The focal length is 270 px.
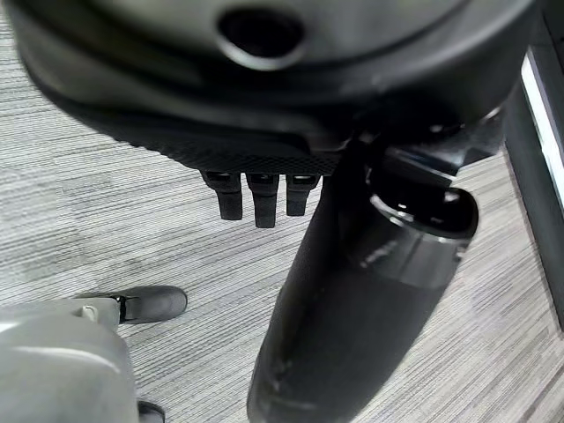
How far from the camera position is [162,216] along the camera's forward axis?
0.54m

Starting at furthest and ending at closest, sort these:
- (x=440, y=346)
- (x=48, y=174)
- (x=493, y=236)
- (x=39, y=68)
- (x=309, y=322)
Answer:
(x=493, y=236) → (x=440, y=346) → (x=48, y=174) → (x=309, y=322) → (x=39, y=68)

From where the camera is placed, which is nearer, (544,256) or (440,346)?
(440,346)

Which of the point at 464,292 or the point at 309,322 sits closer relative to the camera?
the point at 309,322

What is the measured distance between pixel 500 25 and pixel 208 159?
0.07m

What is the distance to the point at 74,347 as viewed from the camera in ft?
0.79

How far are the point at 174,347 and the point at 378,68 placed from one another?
2.029 ft

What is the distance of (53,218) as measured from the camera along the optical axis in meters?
0.48

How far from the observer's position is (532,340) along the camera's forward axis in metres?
1.08

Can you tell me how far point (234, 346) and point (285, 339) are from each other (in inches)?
21.89

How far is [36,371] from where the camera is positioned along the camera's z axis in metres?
0.21

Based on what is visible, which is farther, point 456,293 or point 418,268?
point 456,293

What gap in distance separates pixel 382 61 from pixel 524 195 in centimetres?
143.8

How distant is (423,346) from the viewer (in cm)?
81.8

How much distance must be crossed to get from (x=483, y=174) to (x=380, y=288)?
3.879 feet

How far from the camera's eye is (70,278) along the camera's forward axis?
19.00 inches

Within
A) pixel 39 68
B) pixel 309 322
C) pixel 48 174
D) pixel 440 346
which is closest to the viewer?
pixel 39 68

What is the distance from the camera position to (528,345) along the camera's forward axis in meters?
1.06

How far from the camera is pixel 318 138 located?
0.211 feet

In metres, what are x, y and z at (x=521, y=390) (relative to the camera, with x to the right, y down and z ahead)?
(0.884, 0.656, 1.023)

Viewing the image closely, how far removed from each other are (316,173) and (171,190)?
535 mm

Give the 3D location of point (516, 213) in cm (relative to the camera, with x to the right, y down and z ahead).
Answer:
(90.8, -3.4, 108.5)

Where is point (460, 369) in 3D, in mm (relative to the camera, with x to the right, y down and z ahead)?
(552, 489, 883)
